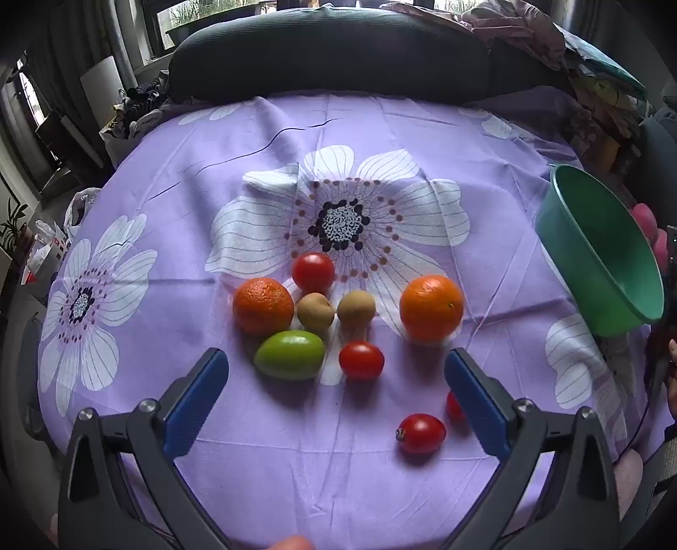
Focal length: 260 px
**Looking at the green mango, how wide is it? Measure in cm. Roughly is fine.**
4 centimeters

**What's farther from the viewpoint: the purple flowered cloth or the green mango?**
the purple flowered cloth

